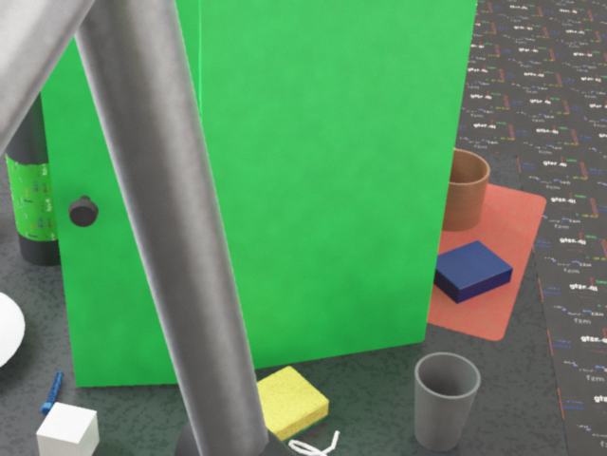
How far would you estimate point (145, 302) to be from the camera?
1010 mm

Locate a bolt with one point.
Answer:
[52, 394]

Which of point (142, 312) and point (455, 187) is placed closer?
point (142, 312)

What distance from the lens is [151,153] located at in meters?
0.586

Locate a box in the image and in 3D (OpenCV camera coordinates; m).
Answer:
(470, 272), at (0.208, 0.055, 1.230)

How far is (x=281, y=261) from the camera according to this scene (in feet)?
3.375

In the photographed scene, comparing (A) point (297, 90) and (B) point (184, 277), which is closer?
(B) point (184, 277)

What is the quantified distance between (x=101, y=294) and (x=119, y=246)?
0.211 ft

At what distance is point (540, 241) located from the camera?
2.841 metres

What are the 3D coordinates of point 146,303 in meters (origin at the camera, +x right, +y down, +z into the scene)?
(-0.160, 0.077, 1.010)

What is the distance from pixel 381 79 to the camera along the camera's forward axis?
934mm

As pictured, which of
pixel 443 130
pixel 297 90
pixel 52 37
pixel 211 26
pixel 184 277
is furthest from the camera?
pixel 443 130

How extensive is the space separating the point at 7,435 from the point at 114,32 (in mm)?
612

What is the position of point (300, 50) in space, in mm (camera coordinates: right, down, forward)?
(-3, -160, 892)

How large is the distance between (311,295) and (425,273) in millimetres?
131

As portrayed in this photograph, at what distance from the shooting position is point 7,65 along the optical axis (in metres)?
0.455

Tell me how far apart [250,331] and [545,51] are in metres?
3.089

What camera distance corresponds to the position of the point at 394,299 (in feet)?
3.628

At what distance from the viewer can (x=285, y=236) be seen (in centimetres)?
101.1
